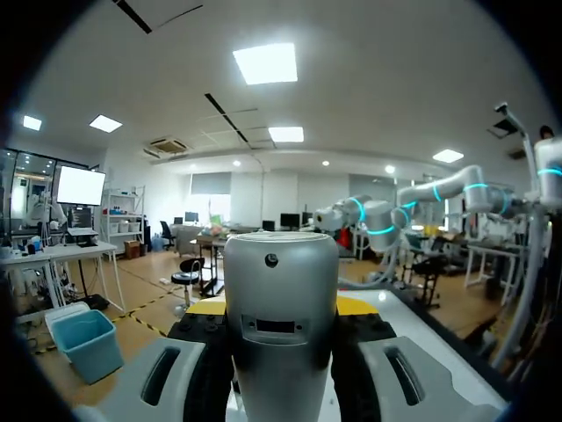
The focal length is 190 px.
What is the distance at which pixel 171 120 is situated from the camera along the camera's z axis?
236.9cm

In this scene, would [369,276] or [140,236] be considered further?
[140,236]

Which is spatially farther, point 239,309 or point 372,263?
point 372,263

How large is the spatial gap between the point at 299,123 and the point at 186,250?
11.988 feet

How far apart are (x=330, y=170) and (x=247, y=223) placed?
2.667 metres

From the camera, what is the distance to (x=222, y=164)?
4712mm

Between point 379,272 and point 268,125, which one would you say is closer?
point 379,272

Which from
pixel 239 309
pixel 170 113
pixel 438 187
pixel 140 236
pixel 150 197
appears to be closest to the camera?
pixel 239 309

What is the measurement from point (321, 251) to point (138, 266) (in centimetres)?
401.1

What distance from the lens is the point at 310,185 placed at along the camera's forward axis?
4.859 meters

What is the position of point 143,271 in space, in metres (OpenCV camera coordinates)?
(-2.578, 0.975, 2.553)

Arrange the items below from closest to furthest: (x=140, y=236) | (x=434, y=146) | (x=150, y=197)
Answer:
(x=434, y=146)
(x=140, y=236)
(x=150, y=197)

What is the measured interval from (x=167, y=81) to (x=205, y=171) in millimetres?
3848

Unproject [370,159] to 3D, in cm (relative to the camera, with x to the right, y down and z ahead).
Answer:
(196.5, -134.6, 386.0)

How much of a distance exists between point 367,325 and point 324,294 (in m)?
0.026

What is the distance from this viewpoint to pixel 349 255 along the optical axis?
1654 mm

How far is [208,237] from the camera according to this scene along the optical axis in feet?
7.068

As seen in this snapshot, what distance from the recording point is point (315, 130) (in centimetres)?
302.5

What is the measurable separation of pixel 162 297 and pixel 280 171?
4091 mm

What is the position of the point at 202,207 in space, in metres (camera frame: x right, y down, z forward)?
(-2.436, -0.308, 5.078)

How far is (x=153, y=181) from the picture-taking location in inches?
166.61

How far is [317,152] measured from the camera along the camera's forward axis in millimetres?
3851

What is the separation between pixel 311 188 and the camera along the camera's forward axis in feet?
15.916
